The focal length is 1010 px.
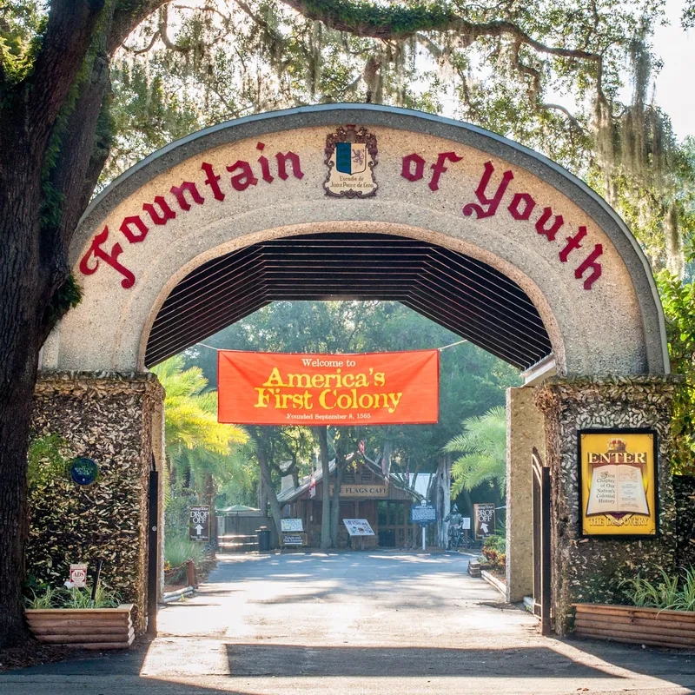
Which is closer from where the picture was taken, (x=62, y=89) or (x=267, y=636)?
(x=62, y=89)

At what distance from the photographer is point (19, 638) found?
1012 centimetres

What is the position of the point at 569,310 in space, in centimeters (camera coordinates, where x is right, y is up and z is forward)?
(263, 44, 1201)

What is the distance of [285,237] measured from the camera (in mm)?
12406

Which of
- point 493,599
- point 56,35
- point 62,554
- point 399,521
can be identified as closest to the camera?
point 56,35

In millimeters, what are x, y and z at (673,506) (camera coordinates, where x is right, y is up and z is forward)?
(3772, -1833, 11703)

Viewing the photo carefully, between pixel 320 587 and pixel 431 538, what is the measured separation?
28.6 meters

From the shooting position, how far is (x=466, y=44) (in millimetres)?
16625

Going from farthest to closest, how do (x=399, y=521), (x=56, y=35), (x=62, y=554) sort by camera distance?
(x=399, y=521)
(x=62, y=554)
(x=56, y=35)

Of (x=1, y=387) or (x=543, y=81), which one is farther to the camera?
(x=543, y=81)

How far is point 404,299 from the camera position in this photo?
52.1 feet

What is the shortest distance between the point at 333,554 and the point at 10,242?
33.2 meters

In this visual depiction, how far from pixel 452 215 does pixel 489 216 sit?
1.47 ft

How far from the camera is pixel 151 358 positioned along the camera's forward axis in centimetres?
1529

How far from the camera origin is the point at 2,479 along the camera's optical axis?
9.95 m

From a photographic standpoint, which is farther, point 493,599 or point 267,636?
point 493,599

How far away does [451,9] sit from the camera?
16516mm

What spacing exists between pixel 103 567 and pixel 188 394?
18.2m

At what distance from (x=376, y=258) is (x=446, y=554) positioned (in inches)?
1211

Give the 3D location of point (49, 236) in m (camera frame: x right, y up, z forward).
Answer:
(-3.04, 1.13, 10.30)

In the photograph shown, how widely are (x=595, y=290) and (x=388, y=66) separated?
23.3 feet

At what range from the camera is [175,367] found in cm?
2858

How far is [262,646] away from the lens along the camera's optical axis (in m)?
11.2
